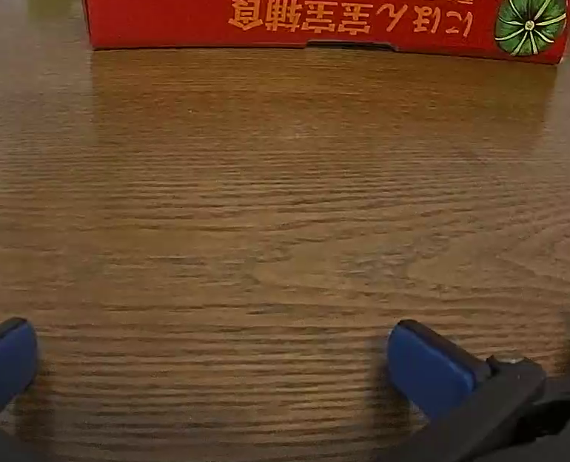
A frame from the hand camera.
Operator: Tell me which of the red cardboard box located at (326,3) and the brown wooden table located at (223,199) is more distant from the lens.
Robot: I think the red cardboard box.
Operator: I want to know how far the point at (211,309) is from the camera.
Robot: Maybe 17.0 centimetres.
Operator: Depth check: is the point at (309,106) in front of the point at (52,331) from the camera's point of view?
Robot: no
Operator: Which is closer to where the photo was taken from, the point at (75,395) or the point at (158,222)?
Robot: Going with the point at (75,395).
Operator: Which is the more faraway one, the point at (143,438) or the point at (266,211)?
Robot: It would be the point at (266,211).
